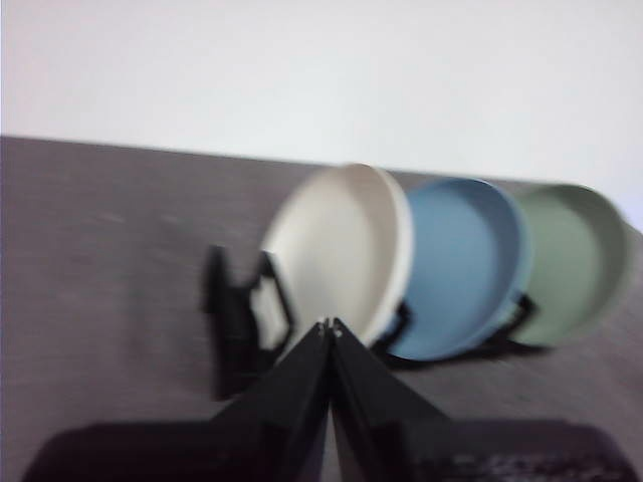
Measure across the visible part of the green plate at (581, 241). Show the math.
True size ≈ 18.0 cm
Edges: (570, 336), (575, 186)
Apparent size = √((575 - 570)² + (336 - 186)²) = 150 px
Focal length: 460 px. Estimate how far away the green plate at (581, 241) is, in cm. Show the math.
Distance = focal length · true size / apparent size = 460 · 18.0 / 150 = 55.2 cm
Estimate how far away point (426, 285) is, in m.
0.496
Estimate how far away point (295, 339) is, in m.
0.441
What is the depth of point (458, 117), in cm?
91.3
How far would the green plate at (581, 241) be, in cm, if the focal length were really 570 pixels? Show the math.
Distance = focal length · true size / apparent size = 570 · 18.0 / 150 = 68.4 cm
